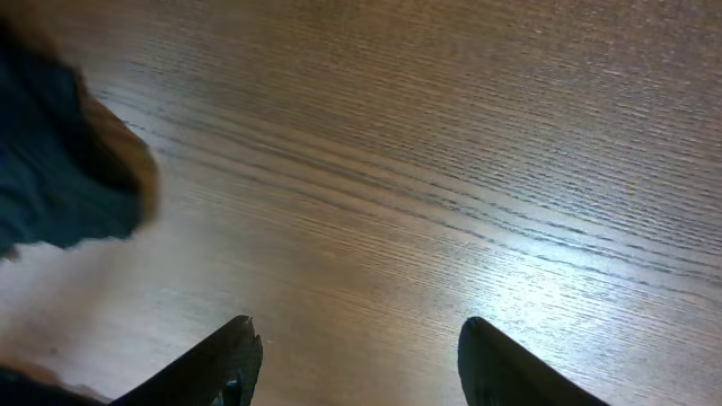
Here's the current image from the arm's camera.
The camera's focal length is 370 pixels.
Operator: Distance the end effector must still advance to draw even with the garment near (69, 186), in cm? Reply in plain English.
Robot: The remaining forward travel before the fingers are even with the garment near (69, 186) is 14.4 cm.
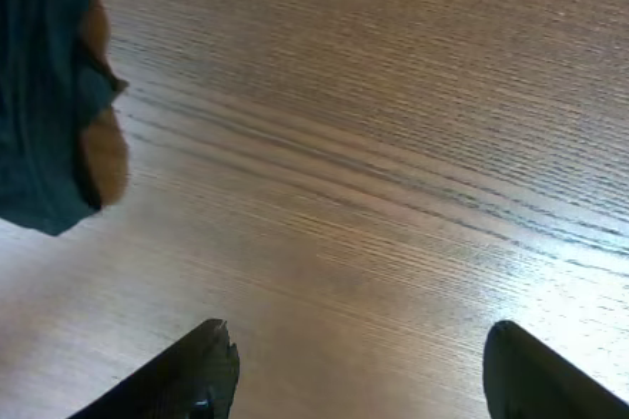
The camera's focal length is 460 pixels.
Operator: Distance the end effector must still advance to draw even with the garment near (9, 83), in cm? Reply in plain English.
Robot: The remaining forward travel before the fingers are even with the garment near (9, 83) is 15.5 cm.
